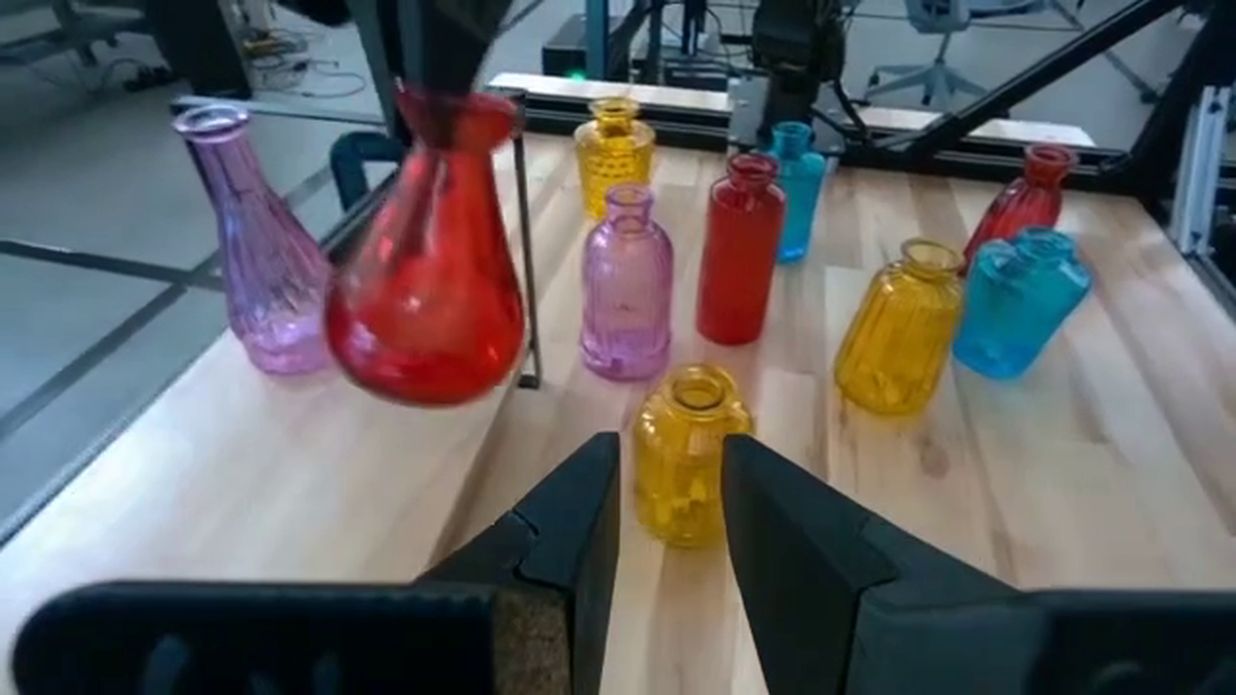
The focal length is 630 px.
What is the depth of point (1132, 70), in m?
3.500
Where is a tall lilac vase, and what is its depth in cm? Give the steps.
Location: (277, 269)
Edges: (226, 107), (301, 371)
Size in the image = sqrt((301 - 226)**2 + (371 - 107)**2) = 274 px
Real size ~ 14.7 cm
Distance from the camera = focal length * real size / size in the image = 630 * 14.7 / 274 = 33.8 cm
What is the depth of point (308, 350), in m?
0.370
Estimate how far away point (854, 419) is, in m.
0.412
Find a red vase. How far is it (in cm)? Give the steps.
Location: (421, 302)
Edges: (418, 404), (444, 96)
Size in the image = sqrt((444 - 418)**2 + (404 - 96)**2) = 309 px
Real size ~ 9.7 cm
Distance from the camera = focal length * real size / size in the image = 630 * 9.7 / 309 = 19.8 cm
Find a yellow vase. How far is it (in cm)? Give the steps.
Location: (898, 338)
Edges: (869, 410), (941, 246)
Size in the image = sqrt((941 - 869)**2 + (410 - 246)**2) = 179 px
Real size ~ 11.3 cm
Distance from the camera = focal length * real size / size in the image = 630 * 11.3 / 179 = 39.8 cm
